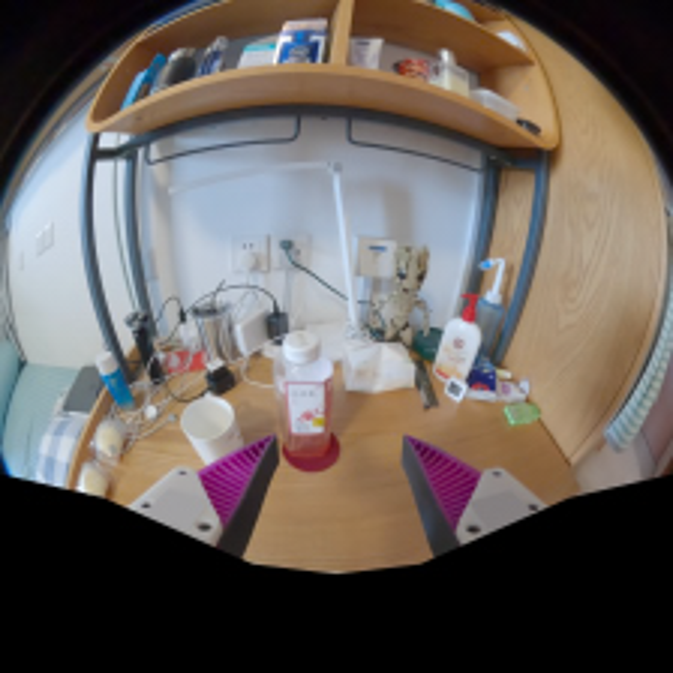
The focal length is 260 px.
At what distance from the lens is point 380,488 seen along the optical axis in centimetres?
31.5

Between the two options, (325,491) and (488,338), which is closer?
(325,491)

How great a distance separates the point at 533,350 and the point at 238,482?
1.852 ft

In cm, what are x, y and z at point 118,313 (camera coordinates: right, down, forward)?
(-62.5, -6.1, 54.9)

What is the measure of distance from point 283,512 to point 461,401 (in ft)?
1.22

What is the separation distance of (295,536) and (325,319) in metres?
0.50

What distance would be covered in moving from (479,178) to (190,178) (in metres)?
0.67

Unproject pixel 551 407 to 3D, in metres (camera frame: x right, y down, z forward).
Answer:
(0.421, 0.141, 0.369)

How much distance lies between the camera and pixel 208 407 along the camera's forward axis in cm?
32.9

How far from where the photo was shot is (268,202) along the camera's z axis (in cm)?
48.6

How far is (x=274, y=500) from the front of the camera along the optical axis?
0.29 metres

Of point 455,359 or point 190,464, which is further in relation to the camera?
point 455,359

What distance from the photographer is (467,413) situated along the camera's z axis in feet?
1.42

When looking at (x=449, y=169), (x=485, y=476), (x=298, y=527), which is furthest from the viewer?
(x=449, y=169)

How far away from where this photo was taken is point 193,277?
54.1 cm

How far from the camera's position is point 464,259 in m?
0.61

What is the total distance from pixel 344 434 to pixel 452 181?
591 mm

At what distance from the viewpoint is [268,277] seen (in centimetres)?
57.0

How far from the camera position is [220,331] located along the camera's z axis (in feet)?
1.55

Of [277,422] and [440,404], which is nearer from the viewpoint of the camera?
[277,422]

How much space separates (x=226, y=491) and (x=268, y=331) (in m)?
0.46

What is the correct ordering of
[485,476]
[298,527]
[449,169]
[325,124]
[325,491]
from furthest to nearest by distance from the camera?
[449,169] → [325,124] → [325,491] → [298,527] → [485,476]

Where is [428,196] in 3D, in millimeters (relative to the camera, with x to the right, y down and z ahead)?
(208, -318, 517)
